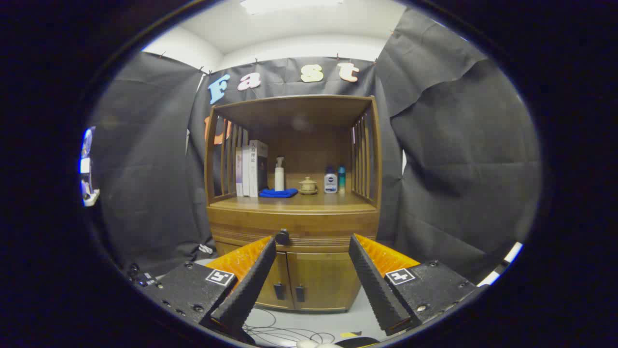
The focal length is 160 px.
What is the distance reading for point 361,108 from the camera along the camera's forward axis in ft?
1.532

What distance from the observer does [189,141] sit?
95.9cm

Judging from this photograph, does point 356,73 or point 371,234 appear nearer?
point 371,234

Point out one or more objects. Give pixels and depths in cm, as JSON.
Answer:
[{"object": "wooden cabinet", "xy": [293, 220], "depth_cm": 40.7}, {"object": "folded blue cloth", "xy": [278, 193], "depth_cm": 61.5}, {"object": "countertop stand books", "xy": [251, 167], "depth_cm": 60.0}, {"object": "dark round knob", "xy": [282, 237], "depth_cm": 36.7}, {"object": "small lidded pot", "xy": [307, 185], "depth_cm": 67.8}]

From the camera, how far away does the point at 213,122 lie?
42.4 centimetres

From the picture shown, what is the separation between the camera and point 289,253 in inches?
16.16

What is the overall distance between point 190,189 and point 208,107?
0.823 metres

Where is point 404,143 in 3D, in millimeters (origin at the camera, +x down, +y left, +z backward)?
(-246, -601, -880)

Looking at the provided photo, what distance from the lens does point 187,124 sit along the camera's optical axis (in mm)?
897

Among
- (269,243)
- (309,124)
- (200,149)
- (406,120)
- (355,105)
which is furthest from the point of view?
(200,149)

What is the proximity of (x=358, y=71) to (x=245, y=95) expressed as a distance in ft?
3.252

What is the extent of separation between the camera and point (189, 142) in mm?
958

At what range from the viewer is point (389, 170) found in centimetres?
99.4

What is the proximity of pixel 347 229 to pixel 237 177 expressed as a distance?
0.493 meters

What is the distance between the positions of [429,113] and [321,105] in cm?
59.6

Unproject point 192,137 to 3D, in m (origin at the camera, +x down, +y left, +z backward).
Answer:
(-0.368, 0.986, -0.942)

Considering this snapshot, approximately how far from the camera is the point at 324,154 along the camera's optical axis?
743mm

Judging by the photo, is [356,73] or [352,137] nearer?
[352,137]
